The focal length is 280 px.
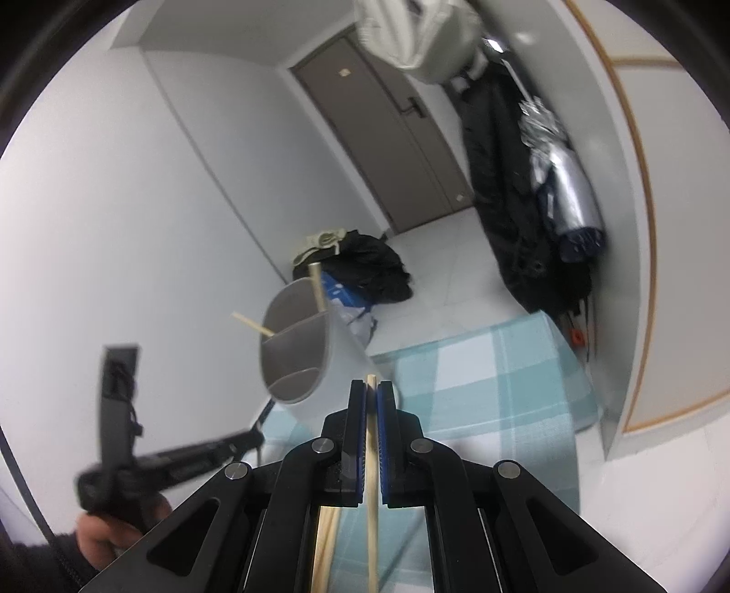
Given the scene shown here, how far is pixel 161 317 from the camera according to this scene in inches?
34.80

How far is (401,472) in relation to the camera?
0.071 m

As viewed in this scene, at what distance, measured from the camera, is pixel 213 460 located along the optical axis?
0.615ft

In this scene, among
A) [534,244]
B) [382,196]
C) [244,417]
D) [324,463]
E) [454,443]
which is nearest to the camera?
[324,463]

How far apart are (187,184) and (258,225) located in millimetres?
477

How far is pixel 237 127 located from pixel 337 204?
39.76 inches

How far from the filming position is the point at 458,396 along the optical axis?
0.288m

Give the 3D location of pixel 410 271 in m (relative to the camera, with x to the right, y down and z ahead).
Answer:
(0.243, -0.281, 1.772)

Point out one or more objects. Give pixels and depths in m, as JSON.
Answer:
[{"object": "holder", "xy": [297, 346], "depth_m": 0.301}]

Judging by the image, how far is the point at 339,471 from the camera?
0.072m

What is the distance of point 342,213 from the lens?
213.2 cm

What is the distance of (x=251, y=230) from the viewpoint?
53.36 inches

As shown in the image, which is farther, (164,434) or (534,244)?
(164,434)

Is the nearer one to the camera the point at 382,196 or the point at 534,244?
the point at 534,244

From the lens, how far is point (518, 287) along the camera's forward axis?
45.3cm

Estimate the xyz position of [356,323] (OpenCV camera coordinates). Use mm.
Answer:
(-74, 35, 1330)

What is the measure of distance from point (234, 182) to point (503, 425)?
5.347 feet
